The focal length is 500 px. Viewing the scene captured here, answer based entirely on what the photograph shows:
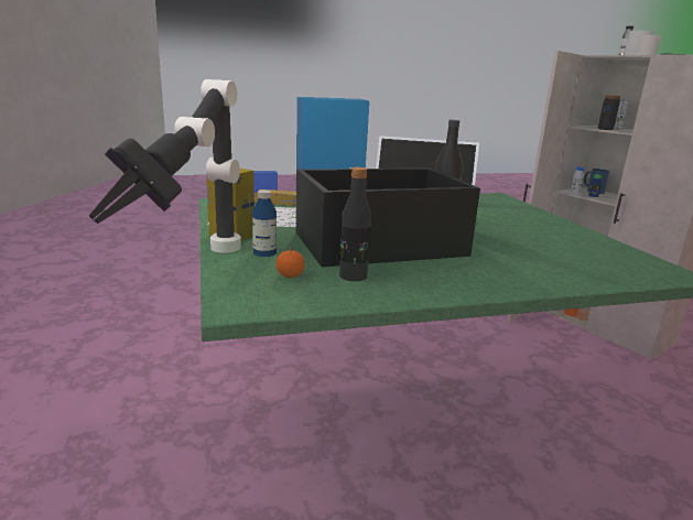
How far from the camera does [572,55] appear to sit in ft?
7.168

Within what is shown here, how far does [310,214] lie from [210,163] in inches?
9.85

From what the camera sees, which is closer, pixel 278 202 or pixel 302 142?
pixel 278 202

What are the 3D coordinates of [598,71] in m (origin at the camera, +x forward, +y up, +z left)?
(2.383, 0.896, -1.197)

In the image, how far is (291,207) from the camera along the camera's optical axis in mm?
1590

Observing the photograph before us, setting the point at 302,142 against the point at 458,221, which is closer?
the point at 458,221

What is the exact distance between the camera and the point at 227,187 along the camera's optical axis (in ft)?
3.695

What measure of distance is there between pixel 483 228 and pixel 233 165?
753 millimetres

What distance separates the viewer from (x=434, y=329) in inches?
94.64

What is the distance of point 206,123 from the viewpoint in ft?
3.140

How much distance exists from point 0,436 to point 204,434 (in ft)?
2.081

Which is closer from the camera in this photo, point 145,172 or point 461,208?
point 145,172

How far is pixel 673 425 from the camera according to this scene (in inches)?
71.16

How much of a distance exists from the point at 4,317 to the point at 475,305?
227.3 centimetres

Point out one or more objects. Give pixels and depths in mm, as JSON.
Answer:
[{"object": "bottle", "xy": [356, 230], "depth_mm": 1009}]

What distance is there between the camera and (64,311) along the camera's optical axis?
94.48 inches

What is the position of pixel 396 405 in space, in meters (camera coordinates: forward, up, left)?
(1.836, -0.534, -0.181)

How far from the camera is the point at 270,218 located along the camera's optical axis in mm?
1134
